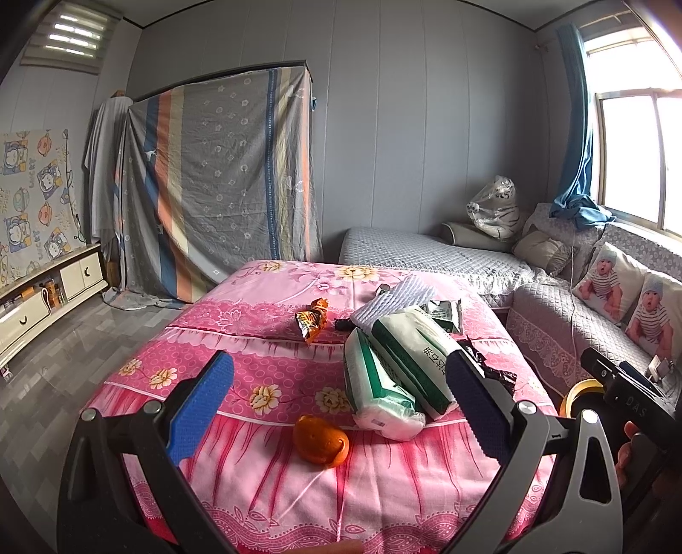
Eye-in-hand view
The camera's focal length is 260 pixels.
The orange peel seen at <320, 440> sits 0.226m from the camera.
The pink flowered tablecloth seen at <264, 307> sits 0.546m from the camera.
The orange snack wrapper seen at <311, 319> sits 0.449m from the camera.
